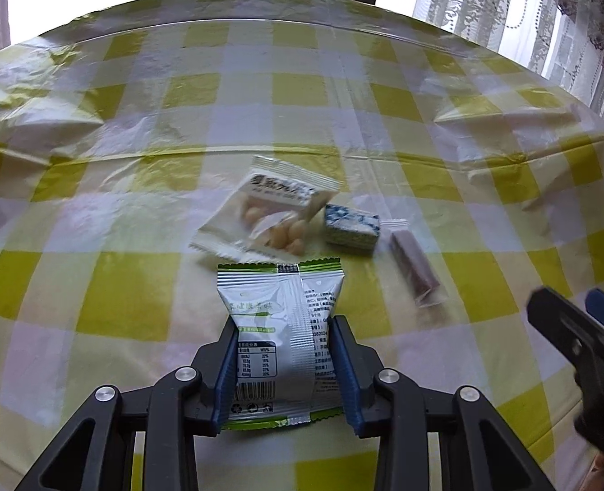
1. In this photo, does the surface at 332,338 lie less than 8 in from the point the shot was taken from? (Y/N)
Y.
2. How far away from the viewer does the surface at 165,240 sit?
6.1 in.
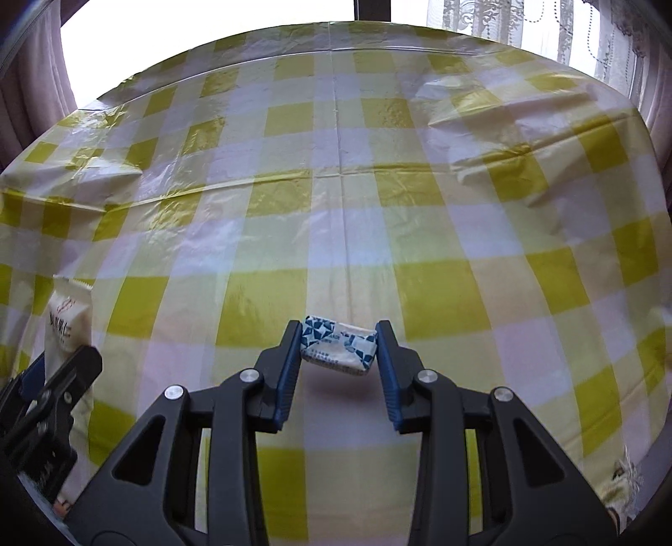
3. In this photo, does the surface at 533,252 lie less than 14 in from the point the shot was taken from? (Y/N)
Y.
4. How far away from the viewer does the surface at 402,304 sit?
6.0 in.
